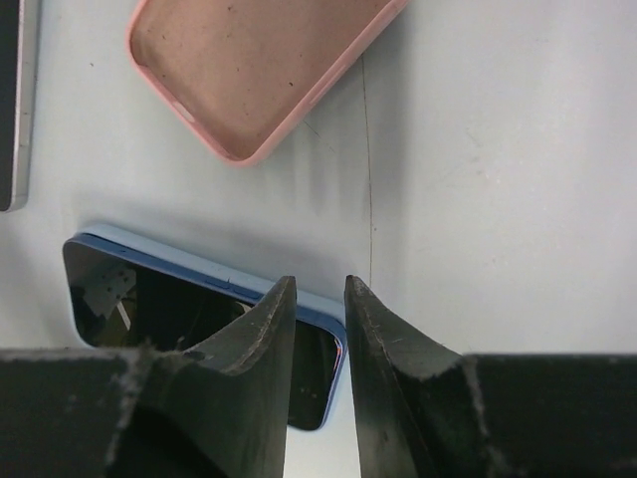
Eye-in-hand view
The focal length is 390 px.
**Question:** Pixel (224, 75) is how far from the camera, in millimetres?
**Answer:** 158 mm

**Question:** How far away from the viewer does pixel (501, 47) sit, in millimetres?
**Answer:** 134 mm

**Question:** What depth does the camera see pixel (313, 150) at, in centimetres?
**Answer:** 16.3 cm

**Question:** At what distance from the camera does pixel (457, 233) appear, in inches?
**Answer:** 6.2 in

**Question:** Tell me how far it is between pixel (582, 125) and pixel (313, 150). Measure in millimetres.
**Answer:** 100 mm

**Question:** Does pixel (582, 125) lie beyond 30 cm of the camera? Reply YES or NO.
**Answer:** NO

